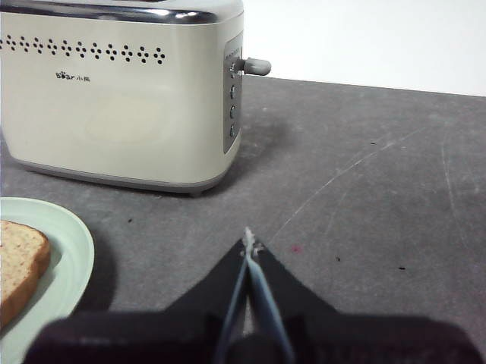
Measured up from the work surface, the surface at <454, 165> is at 0.000 m.
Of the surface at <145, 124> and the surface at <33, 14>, the surface at <145, 124> is lower.
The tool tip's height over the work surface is 0.120 m.
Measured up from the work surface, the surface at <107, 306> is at 0.000 m.
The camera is 0.215 m above the work surface.
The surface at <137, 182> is 0.019 m above the work surface.
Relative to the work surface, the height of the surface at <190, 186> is 0.020 m.
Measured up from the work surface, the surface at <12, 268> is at 0.021 m.
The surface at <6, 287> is 0.022 m above the work surface.
